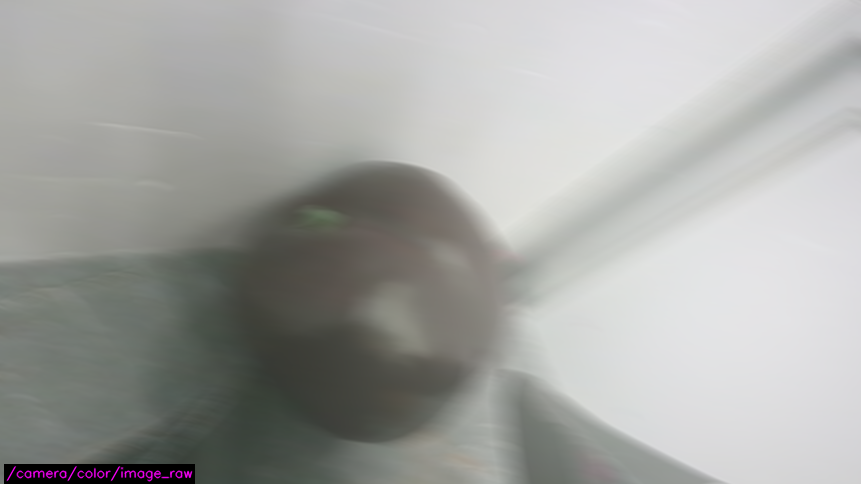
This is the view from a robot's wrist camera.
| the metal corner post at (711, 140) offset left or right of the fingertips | right by 11.3cm |
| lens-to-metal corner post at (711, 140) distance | 21.2cm |
